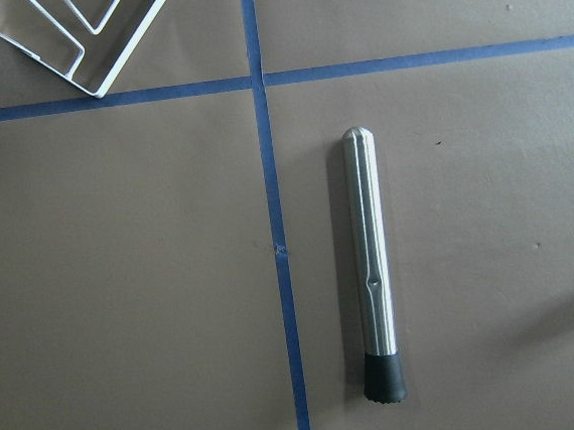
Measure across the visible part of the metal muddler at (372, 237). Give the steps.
Actual span ≈ 20.7 cm
Endpoints: (363, 128), (386, 402)
Span in pixels = √((386 − 363)² + (402 − 128)²) = 275 px
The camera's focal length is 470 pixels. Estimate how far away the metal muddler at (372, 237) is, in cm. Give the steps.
Depth = focal length × actual span / span in pixels = 470 × 20.7 / 275 = 35.4 cm
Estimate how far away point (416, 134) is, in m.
0.370
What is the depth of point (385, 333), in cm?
35.3
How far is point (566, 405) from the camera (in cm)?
37.8
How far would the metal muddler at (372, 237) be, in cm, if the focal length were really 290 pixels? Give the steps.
Depth = focal length × actual span / span in pixels = 290 × 20.7 / 275 = 21.8 cm
